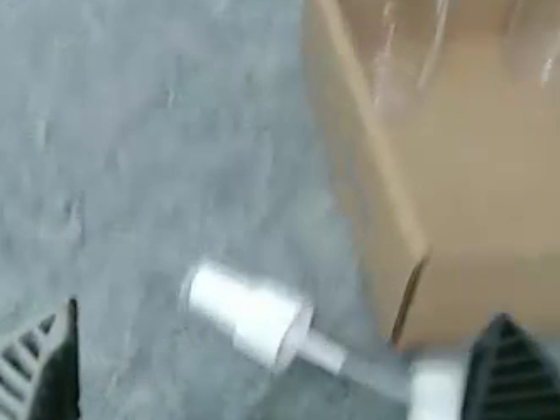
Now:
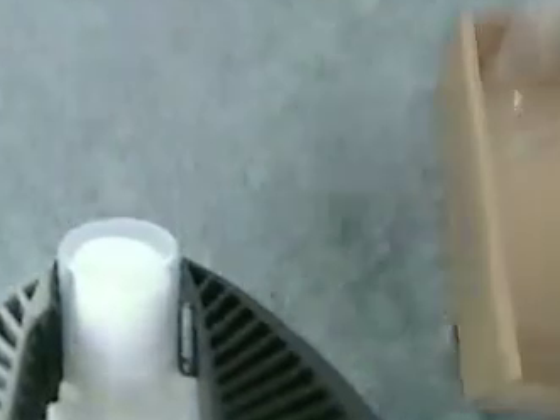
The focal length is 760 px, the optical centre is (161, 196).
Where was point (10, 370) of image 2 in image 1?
on the gripper
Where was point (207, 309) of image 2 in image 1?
on the gripper
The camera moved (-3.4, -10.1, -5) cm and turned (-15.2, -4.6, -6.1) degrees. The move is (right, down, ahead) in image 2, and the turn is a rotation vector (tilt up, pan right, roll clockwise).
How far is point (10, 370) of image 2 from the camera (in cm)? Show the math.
Match in image 1: it moves with the camera, so can't triangulate
Depth by eye ≈ 10.5 cm
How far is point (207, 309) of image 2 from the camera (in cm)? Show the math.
Match in image 1: it moves with the camera, so can't triangulate
Depth by eye ≈ 12.1 cm
